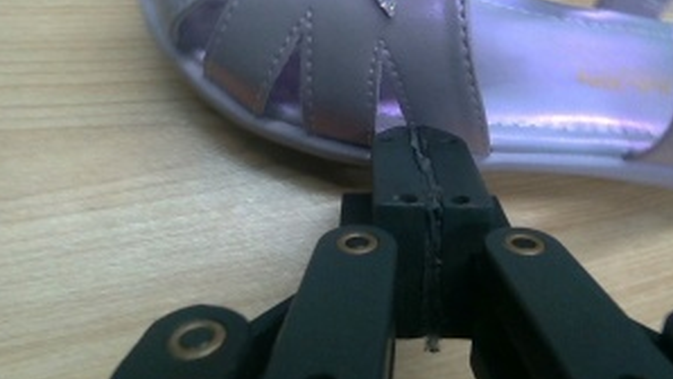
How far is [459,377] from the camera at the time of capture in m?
0.111

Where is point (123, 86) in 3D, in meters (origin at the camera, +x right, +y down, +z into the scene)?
(-0.050, -0.025, 0.121)

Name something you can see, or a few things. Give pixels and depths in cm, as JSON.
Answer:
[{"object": "purple sandal", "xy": [468, 30], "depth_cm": 10.2}, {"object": "wooden table", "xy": [107, 186], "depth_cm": 11.3}]

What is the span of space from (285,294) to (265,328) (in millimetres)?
44

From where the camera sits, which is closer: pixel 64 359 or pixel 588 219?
pixel 64 359

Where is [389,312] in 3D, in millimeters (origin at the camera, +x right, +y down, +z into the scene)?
(7, 16, 62)

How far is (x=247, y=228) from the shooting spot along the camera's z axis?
115 millimetres

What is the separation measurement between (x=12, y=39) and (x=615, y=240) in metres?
0.160

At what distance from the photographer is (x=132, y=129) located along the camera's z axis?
118mm

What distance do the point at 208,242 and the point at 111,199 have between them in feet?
0.076

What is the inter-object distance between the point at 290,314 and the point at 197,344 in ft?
0.039

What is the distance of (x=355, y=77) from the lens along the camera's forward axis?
0.105 m

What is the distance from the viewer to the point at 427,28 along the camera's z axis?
0.332ft

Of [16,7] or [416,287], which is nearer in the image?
[416,287]

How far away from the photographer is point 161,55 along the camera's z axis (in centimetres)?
12.5

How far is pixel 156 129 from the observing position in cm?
11.9

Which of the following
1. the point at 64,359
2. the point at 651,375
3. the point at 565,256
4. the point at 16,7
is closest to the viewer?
the point at 651,375

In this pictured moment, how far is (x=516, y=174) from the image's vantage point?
12.9 cm
